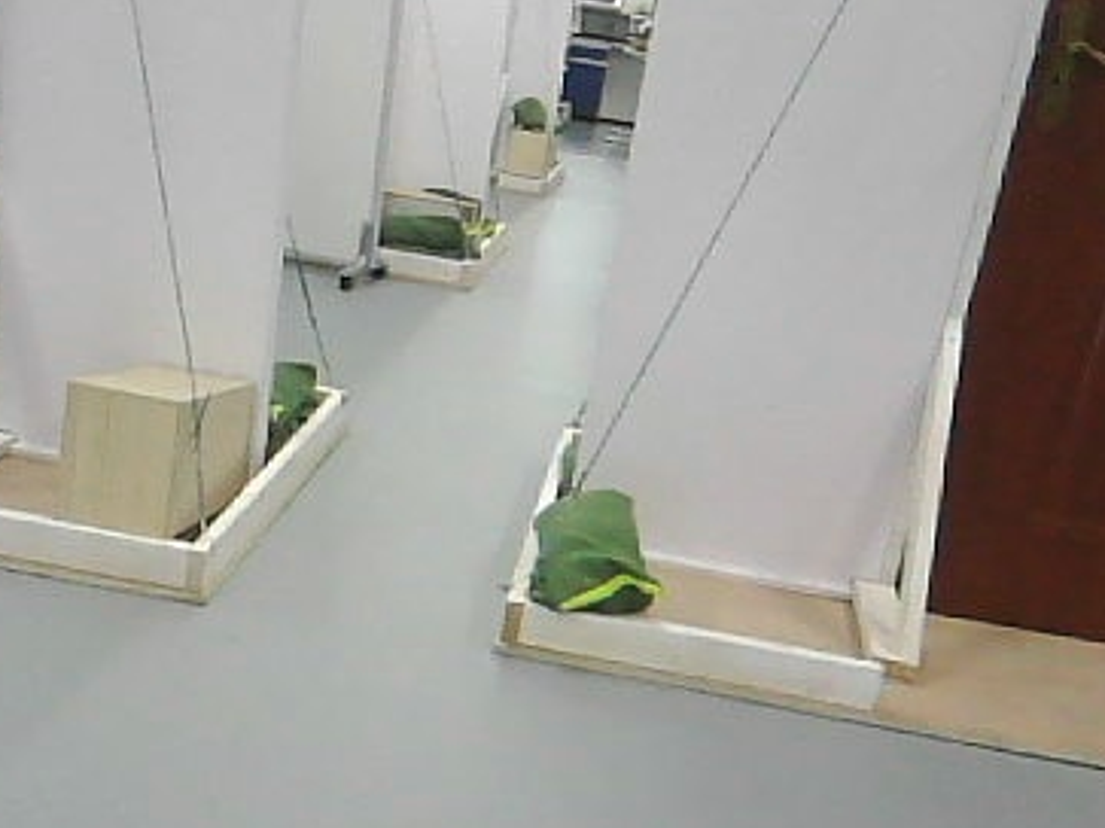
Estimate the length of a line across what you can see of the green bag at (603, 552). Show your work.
True size: about 17.5 cm
Edge pixels: (540, 552), (640, 552)
Size in the image = 640 - 540 = 100 px
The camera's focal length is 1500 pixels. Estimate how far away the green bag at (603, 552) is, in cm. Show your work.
Distance = focal length * true size / size in the image = 1500 * 17.5 / 100 = 262.5 cm
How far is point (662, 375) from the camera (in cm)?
294.6
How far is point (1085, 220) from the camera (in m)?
2.729
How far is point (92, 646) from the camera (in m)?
2.384
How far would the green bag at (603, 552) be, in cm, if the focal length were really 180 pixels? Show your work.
Distance = focal length * true size / size in the image = 180 * 17.5 / 100 = 31.5 cm
